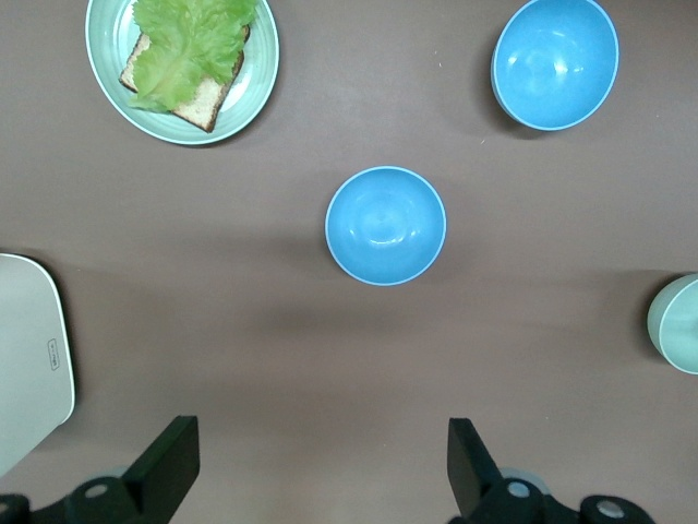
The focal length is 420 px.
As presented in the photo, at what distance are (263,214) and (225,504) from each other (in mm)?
430

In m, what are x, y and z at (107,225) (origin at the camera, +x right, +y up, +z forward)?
(-0.299, 0.050, 0.512)

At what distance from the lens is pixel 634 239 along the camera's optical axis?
1.782 feet

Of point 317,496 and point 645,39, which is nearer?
point 645,39

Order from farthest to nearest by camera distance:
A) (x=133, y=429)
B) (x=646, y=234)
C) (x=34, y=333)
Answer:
1. (x=133, y=429)
2. (x=646, y=234)
3. (x=34, y=333)

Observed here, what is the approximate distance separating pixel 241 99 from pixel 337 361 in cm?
34.5

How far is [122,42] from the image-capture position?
0.455m

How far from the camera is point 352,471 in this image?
0.607 m

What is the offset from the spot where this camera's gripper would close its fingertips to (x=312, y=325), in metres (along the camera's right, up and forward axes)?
(-0.042, -0.015, 0.388)

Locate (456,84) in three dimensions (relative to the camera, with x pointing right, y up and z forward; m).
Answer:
(0.121, 0.212, 0.490)

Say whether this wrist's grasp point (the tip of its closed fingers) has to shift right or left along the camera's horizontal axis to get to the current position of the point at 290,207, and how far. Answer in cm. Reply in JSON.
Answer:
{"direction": "left", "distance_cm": 6.5}

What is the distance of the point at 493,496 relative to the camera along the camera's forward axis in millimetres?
102

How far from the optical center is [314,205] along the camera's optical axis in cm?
51.7

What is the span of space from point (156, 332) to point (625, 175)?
2.061 ft

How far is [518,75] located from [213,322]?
18.73 inches

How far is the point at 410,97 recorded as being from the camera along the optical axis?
49.2cm

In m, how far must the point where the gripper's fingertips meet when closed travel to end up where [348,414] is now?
0.444

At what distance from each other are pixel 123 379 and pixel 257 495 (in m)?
0.253

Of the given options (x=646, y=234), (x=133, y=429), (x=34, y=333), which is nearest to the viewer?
(x=34, y=333)

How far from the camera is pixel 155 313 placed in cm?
54.0

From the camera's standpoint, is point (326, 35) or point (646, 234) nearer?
point (326, 35)

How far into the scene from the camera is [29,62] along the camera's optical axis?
467mm

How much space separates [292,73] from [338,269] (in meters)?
0.236

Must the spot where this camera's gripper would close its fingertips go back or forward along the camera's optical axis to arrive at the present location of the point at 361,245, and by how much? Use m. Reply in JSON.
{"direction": "forward", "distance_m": 0.348}

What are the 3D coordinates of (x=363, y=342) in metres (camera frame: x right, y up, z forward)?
(0.015, -0.100, 0.561)

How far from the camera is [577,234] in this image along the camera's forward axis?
0.538m
